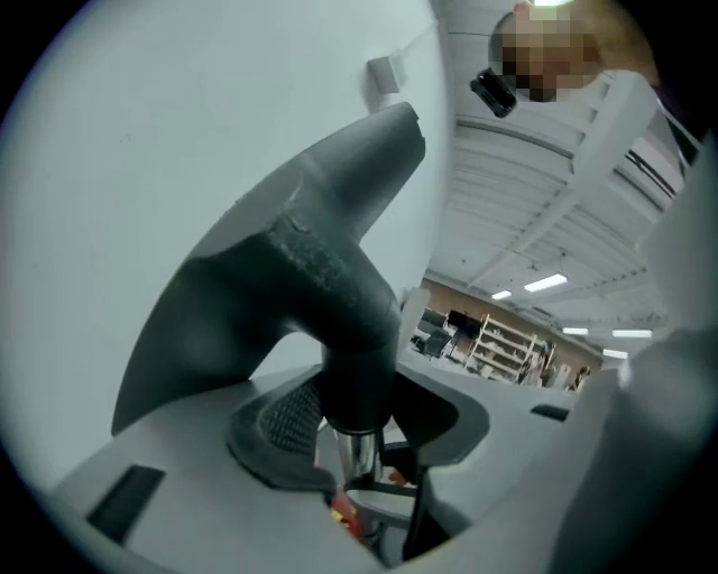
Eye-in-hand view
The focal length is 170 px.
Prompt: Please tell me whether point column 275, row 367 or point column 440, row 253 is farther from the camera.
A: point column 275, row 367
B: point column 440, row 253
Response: B

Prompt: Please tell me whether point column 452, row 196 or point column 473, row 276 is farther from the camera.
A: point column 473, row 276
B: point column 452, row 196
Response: A

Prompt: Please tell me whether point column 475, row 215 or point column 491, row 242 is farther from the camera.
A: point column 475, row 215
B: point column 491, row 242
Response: B

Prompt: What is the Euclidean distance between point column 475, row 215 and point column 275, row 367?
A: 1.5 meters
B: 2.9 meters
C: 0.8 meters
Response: B

